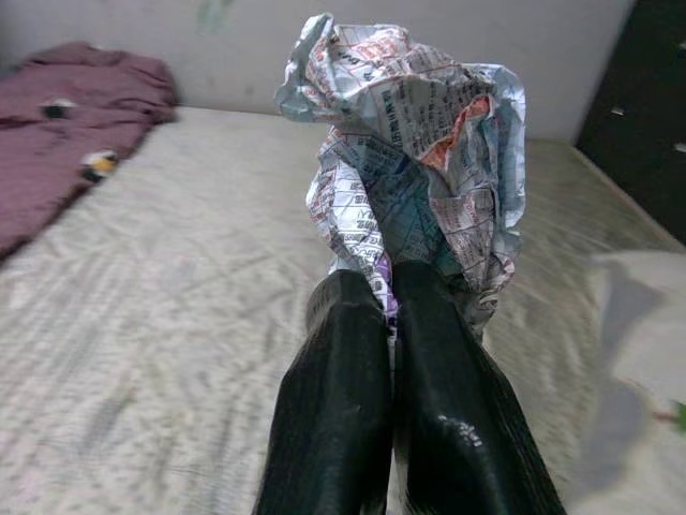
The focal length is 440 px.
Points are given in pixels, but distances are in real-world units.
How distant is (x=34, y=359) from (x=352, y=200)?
0.62m

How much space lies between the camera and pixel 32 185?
0.85m

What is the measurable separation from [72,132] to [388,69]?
1.14 m

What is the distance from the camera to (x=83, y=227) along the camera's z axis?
0.79 metres

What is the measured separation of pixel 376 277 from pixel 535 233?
2.974 feet

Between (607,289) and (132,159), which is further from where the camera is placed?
(132,159)

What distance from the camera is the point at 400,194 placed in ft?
0.34

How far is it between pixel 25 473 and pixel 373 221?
1.754 feet

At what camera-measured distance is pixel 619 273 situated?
0.67 meters

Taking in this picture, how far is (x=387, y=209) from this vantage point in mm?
105

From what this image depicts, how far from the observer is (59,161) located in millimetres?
919

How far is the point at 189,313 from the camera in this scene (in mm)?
641

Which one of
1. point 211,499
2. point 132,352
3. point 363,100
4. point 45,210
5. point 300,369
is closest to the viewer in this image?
point 300,369

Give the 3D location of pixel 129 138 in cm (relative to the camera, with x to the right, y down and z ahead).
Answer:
(-51.0, -27.7, 103.6)

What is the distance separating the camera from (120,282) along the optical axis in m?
0.68

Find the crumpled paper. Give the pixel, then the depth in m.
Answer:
[414, 149], 0.096 m

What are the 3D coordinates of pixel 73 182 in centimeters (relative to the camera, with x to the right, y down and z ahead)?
(-53.8, -14.5, 86.8)

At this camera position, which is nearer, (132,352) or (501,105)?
(501,105)
